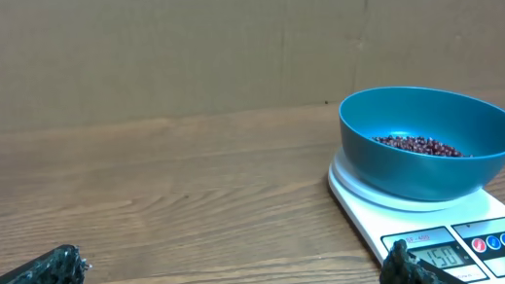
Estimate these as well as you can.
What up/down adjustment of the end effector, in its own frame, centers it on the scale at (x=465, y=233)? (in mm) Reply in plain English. The gripper should go 126 mm down.
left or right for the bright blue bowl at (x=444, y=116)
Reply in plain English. Right, no doubt.
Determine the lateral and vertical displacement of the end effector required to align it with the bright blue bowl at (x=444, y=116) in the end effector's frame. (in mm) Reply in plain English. It's 250 mm right and 56 mm down.
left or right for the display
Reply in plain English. Right, no doubt.
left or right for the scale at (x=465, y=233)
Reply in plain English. Right, no doubt.
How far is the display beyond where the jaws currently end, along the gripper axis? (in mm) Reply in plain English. Around 137 mm forward.
